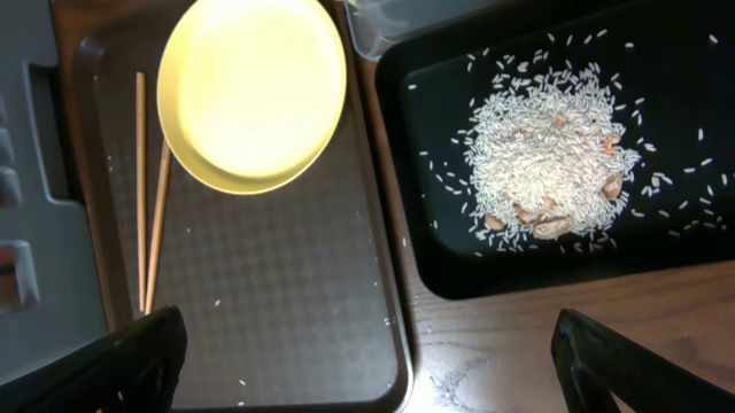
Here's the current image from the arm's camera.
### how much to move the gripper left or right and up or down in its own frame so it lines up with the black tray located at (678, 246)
0.21 m to the right, 0.06 m down.

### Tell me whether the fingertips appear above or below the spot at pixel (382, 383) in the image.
Above.

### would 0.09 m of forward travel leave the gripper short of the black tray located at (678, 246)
Yes.

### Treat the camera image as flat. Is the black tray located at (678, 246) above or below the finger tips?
Above.

